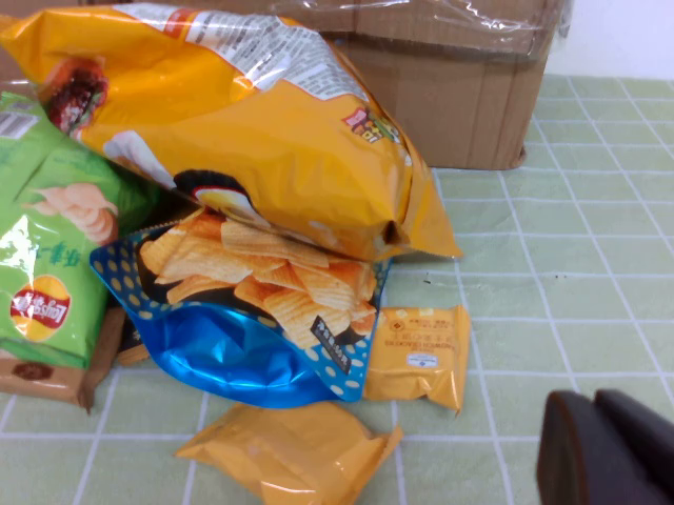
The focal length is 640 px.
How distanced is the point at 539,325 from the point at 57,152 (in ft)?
0.96

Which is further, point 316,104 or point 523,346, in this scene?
point 523,346

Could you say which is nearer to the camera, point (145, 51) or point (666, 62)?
point (145, 51)

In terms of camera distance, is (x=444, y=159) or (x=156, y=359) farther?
(x=444, y=159)

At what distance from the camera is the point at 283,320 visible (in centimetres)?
27.3

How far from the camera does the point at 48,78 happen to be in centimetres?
31.8

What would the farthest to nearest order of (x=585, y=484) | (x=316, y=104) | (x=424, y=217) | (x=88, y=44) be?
(x=424, y=217) → (x=88, y=44) → (x=316, y=104) → (x=585, y=484)

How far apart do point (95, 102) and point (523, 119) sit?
293 mm

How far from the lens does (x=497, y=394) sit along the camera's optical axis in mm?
339

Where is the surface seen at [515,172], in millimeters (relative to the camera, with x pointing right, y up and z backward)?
(141, 75, -500)

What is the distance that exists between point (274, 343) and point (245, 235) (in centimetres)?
6.4

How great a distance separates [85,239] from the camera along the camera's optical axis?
32.3 centimetres

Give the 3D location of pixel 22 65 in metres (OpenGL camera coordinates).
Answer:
(-0.148, 0.095, -0.304)

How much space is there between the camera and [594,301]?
393 millimetres

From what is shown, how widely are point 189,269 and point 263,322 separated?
0.165ft

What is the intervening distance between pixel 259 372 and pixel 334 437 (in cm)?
4.4

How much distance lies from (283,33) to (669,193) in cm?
32.8

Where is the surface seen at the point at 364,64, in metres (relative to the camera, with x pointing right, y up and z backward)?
(0.020, 0.140, -0.443)

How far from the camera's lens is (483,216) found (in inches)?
17.91

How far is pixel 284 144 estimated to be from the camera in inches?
10.17

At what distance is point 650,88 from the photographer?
24.35 inches

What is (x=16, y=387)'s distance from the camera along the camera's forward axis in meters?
0.32

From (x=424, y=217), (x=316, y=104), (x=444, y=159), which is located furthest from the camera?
(x=444, y=159)
